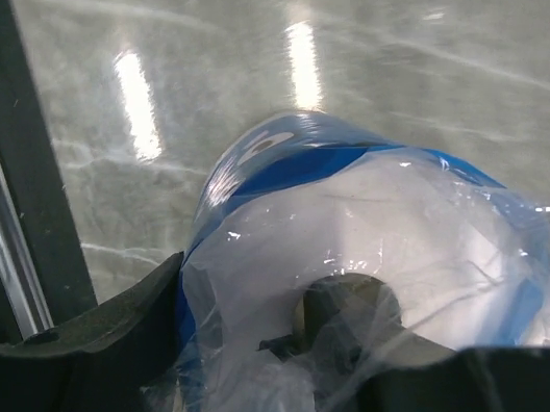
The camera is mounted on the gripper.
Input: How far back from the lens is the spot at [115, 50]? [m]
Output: approx. 0.219 m
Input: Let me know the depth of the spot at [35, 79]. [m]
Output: approx. 0.219 m
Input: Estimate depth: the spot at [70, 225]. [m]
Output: approx. 0.241 m
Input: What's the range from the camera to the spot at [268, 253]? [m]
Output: approx. 0.128 m
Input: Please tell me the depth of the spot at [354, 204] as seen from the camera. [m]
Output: approx. 0.137 m
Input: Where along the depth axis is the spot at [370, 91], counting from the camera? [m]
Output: approx. 0.235 m
